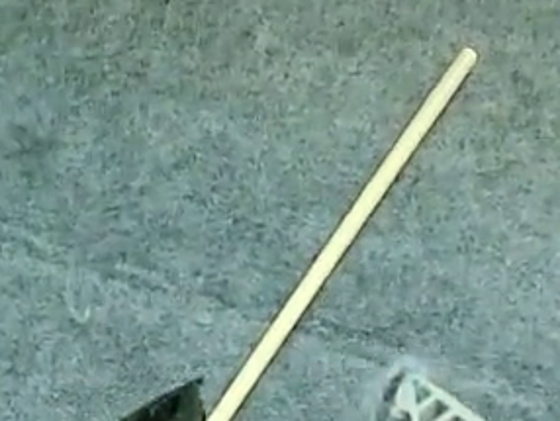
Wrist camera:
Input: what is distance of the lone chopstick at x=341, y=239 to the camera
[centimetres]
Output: Estimated at 25.5 centimetres.
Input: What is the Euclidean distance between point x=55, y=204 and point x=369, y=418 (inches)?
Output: roughly 4.5 inches
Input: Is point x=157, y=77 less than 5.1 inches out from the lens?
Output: no
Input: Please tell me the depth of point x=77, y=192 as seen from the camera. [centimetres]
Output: Depth: 27.0 centimetres.
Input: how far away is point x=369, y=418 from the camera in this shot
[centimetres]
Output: Looks like 25.3 centimetres.
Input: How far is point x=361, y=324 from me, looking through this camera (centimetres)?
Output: Estimated at 25.6 centimetres.
